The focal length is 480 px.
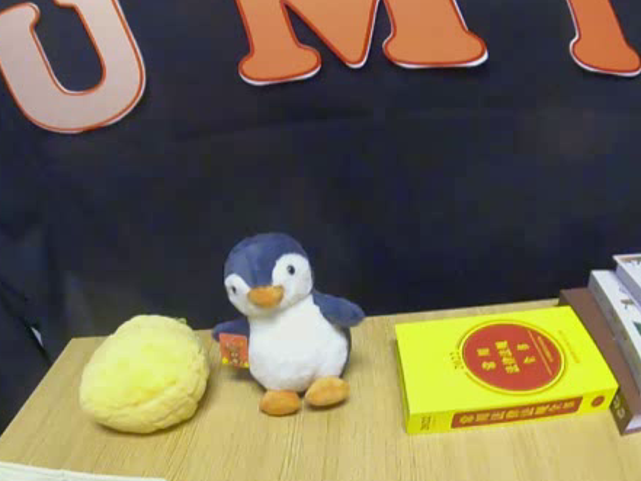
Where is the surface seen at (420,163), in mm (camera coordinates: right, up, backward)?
(154, 130, -693)

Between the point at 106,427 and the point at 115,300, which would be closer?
the point at 106,427

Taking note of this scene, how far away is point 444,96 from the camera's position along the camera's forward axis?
64.2cm

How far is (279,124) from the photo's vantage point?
694mm

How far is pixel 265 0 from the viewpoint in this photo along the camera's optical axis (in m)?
0.596

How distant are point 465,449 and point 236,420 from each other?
0.270 meters

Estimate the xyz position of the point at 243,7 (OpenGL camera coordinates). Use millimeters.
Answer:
(-70, 380, -604)

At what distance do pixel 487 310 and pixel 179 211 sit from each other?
527 mm

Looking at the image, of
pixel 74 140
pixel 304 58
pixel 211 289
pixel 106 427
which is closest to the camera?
pixel 106 427

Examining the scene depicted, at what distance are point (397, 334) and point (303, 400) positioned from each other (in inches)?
5.98

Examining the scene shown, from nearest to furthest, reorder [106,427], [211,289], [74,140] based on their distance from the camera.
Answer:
[106,427] < [74,140] < [211,289]

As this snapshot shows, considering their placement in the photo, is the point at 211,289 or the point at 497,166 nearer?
the point at 497,166

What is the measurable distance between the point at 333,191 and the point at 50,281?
64.7cm

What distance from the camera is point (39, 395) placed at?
0.578 metres

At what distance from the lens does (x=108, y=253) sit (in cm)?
85.8

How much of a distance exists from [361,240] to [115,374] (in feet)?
1.457

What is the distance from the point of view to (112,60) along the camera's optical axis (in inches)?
25.98

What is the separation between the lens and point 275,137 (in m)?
0.704

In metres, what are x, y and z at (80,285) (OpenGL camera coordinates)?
(-0.502, -0.102, -0.911)

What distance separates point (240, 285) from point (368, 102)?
361mm

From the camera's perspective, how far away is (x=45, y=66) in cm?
67.0

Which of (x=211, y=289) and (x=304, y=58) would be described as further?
(x=211, y=289)

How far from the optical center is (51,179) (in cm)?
79.0
